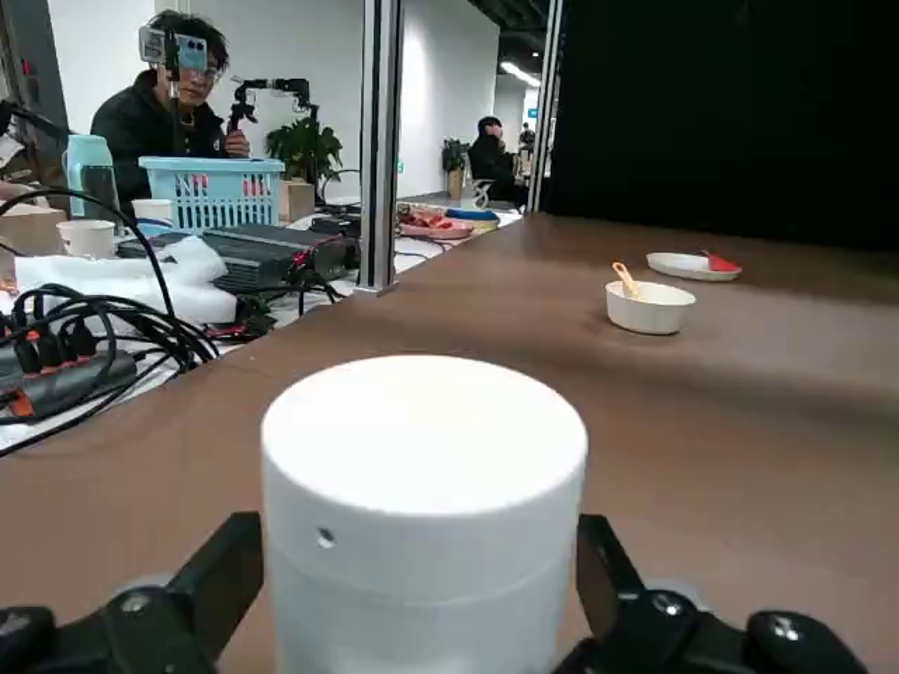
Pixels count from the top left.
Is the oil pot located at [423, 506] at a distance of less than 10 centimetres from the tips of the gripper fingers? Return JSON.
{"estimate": true}
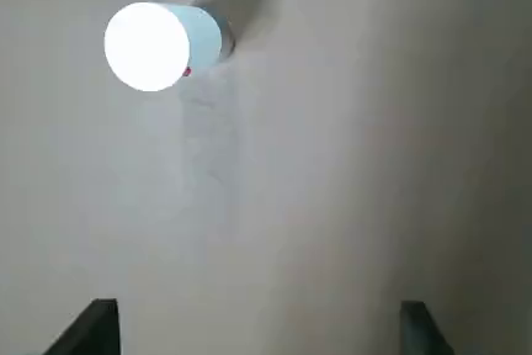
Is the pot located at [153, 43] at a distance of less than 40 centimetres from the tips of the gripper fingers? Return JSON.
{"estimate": true}
